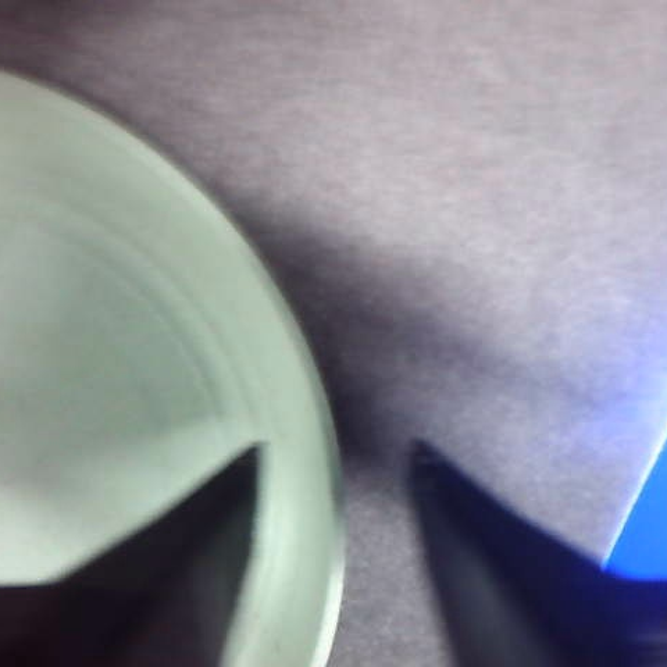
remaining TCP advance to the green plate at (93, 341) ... 1.2 inches
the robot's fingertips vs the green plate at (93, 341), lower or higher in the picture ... lower
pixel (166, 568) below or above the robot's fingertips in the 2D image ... below
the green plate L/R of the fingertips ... left
